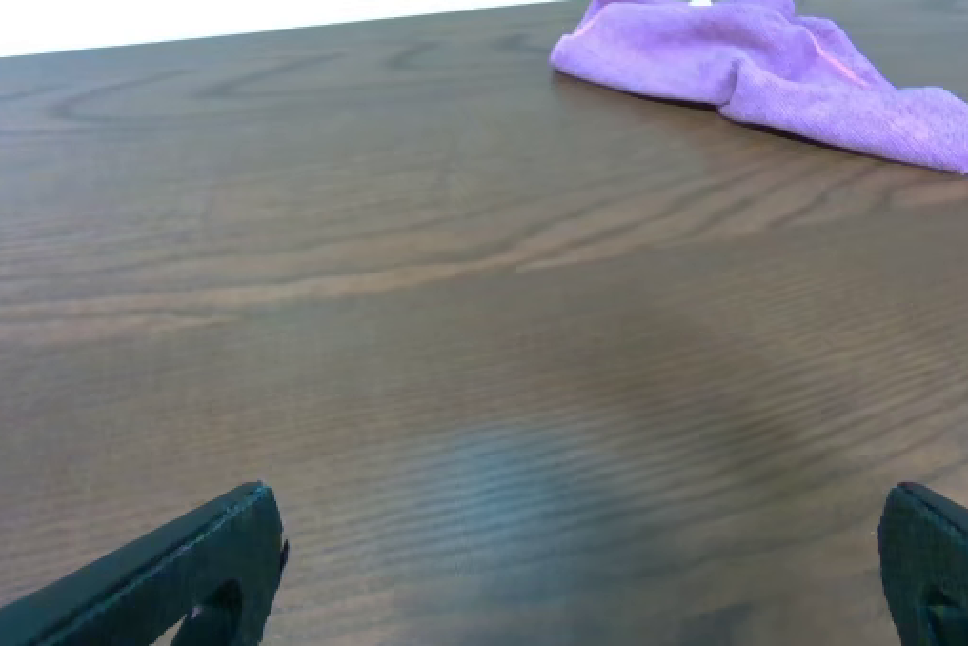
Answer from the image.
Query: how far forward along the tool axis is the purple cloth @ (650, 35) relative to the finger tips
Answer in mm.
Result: About 414 millimetres along the axis.
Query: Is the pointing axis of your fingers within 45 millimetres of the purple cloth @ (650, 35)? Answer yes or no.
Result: no
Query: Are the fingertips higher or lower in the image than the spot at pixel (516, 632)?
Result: In the image, the fingertips appear higher than the spot at pixel (516, 632).
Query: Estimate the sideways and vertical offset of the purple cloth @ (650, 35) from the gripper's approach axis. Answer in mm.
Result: Move 54 millimetres right and 66 millimetres up.
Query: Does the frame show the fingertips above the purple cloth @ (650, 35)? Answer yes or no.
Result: No.
